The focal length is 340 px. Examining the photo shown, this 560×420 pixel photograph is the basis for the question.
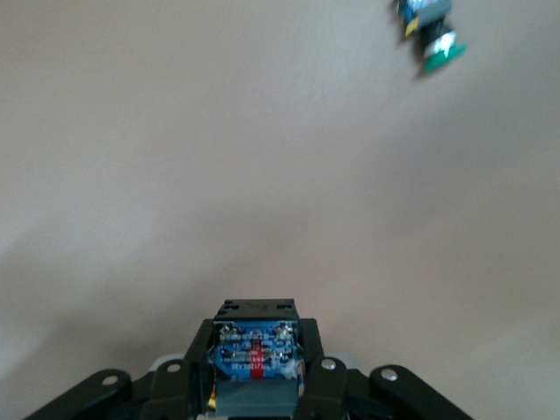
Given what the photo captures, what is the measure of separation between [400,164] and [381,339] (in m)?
0.20

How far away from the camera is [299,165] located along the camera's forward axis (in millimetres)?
352

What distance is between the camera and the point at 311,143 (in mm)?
348

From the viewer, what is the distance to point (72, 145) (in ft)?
1.14

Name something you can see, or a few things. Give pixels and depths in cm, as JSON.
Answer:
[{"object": "blue-grey base block", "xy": [256, 399], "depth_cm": 13.3}]

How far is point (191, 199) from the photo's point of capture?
1.177ft

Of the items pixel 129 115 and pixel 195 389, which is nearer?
pixel 195 389

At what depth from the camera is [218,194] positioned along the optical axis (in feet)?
1.17

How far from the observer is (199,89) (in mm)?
338

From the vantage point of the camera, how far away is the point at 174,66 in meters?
0.33

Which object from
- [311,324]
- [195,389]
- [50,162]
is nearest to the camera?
[195,389]

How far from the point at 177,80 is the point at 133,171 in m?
0.10

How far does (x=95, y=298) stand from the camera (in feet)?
1.24

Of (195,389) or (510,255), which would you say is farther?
(510,255)

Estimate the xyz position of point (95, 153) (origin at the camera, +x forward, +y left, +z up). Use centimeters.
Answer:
(35.0, 18.9, 5.8)

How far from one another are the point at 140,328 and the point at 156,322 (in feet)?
0.07

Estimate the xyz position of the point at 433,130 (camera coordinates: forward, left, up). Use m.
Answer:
(0.344, -0.156, 0.081)

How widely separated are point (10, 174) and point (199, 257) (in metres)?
0.21
